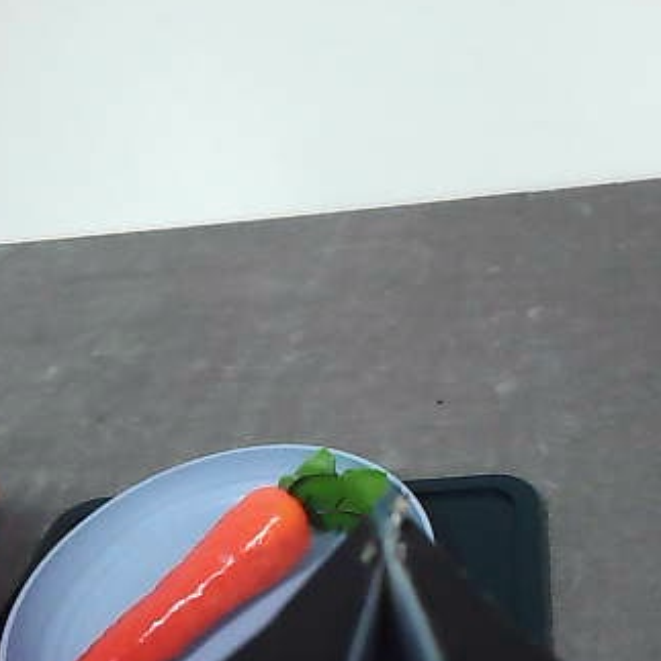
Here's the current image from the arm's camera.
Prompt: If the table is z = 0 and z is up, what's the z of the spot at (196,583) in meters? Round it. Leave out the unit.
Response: 0.04

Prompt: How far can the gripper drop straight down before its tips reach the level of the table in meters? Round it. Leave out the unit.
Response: 0.24

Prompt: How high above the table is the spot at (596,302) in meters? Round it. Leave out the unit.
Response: 0.00

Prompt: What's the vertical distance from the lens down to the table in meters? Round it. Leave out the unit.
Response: 0.33

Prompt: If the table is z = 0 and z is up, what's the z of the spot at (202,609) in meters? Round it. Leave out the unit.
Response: 0.03

